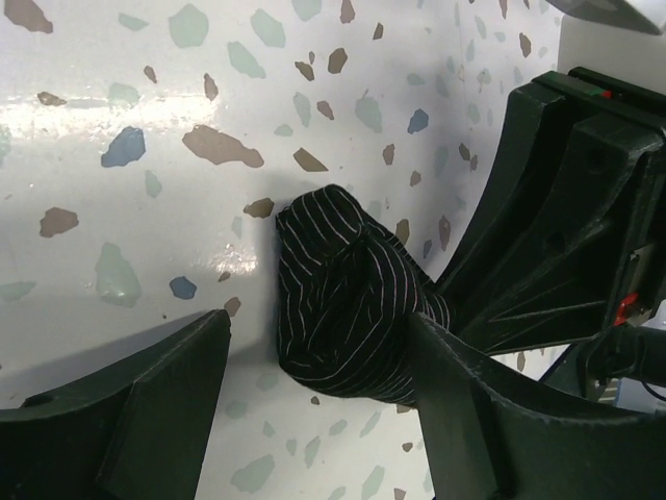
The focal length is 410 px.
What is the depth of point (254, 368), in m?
0.164
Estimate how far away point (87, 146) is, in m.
0.119
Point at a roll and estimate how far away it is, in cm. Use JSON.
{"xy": [343, 302], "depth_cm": 15.8}
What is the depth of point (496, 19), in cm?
26.2
